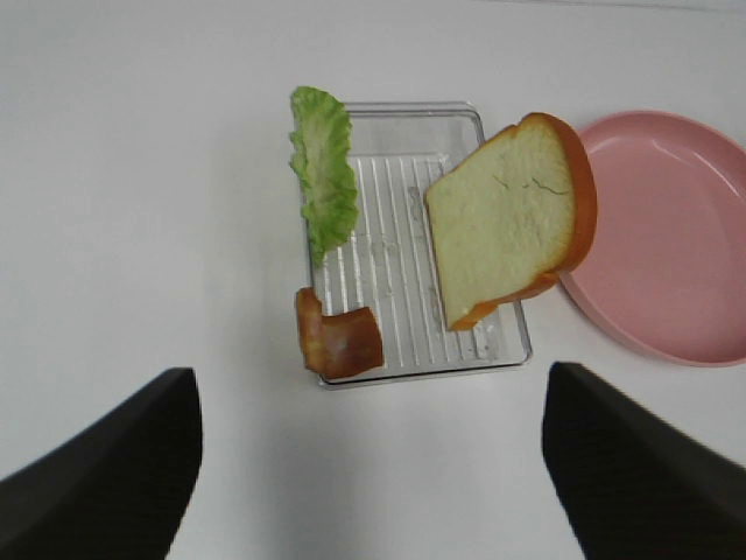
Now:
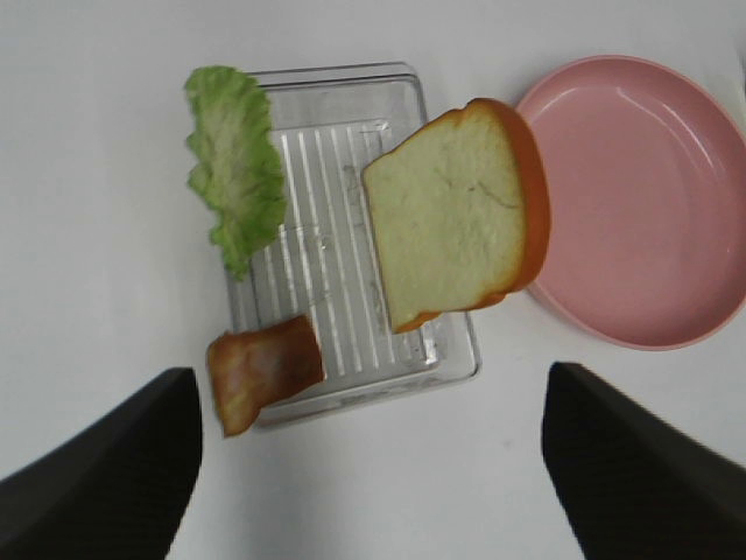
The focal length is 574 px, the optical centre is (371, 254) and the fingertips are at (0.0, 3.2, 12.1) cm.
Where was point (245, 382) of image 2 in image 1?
[320, 337]
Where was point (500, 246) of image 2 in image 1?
[552, 229]
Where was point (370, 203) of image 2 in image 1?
[431, 218]
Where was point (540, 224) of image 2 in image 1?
[588, 207]
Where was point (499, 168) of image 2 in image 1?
[551, 163]
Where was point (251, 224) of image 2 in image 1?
[327, 225]
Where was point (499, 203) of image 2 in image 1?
[551, 192]
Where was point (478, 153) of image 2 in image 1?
[532, 155]
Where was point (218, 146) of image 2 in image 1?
[309, 153]
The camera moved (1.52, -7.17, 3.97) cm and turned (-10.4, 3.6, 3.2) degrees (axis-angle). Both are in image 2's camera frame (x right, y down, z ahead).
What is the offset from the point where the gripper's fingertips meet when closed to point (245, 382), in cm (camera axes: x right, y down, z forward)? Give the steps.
Match in image 1: (320, 337)
Lens distortion: small
Without the rotation = (320, 337) rotated by (10.4, -3.6, -3.2) degrees = (286, 236)
Parallax in y = 236 - 382 = -146 px
Pixels from centre = 236 - 254 = -18 px
Depth = (focal length × move down - pixels from centre × move ahead) / parallax = (574 × (-7.17) - (-18) × 3.97) / (-146) = (-4115.58 - (-71.46)) / (-146) = -4044.12 / (-146) = 27.7 cm
Right of the camera = (x - centre x) × depth / focal length = (245 - 371) × 27.7 / 574 = -6.1 cm
Down from the camera = (y - centre y) × depth / focal length = (382 - 254) × 27.7 / 574 = 6.2 cm
Offset = (right, down, depth) - fingertips = (-6.1, 6.2, 27.7) - (0.0, 3.2, 12.1) = (-6.1, 3.0, 15.6) cm
Between the fingers? no
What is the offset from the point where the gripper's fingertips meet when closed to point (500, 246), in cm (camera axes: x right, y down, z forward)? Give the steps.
Match in image 1: (552, 229)
Lens distortion: small
Without the rotation = (552, 229) rotated by (10.4, -3.6, -3.2) degrees = (513, 115)
Parallax in y = 115 - 246 = -131 px
Pixels from centre = 115 - 254 = -139 px
Depth = (focal length × move down - pixels from centre × move ahead) / parallax = (574 × (-7.17) - (-139) × 3.97) / (-131) = (-4115.58 - (-551.83)) / (-131) = -3563.75 / (-131) = 27.2 cm
Right of the camera = (x - centre x) × depth / focal length = (500 - 371) × 27.2 / 574 = 6.1 cm
Down from the camera = (y - centre y) × depth / focal length = (246 - 254) × 27.2 / 574 = -0.4 cm
Offset = (right, down, depth) - fingertips = (6.1, -0.4, 27.2) - (0.0, 3.2, 12.1) = (6.1, -3.6, 15.1) cm
Between the fingers? no
